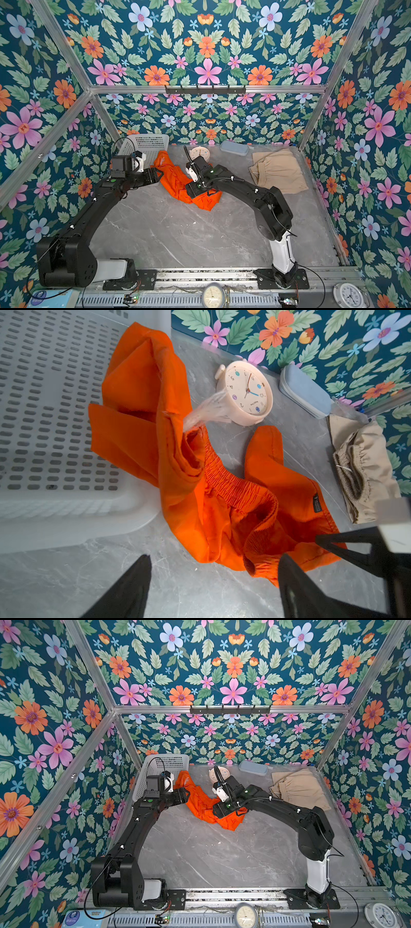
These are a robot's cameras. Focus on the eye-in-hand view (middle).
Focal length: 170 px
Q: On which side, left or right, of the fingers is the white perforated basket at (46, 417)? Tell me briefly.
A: Left, that's it.
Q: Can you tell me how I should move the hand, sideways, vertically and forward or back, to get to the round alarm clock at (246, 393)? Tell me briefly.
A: The move is 0.067m to the right, 0.054m up and 0.327m forward.
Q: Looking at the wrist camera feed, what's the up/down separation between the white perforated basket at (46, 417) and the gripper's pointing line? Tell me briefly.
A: 0.042m up relative to the gripper axis.
